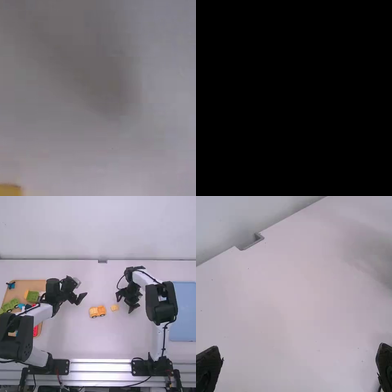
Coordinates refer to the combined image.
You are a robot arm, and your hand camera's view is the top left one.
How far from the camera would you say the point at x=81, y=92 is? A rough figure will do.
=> 4in
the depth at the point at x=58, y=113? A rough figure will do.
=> 4in
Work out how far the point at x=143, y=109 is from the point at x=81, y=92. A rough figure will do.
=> 1in
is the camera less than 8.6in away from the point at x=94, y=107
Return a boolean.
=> true
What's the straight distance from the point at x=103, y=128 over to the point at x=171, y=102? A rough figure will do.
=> 1in
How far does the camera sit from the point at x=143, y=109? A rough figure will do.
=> 4in
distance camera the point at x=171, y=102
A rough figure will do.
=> 4in
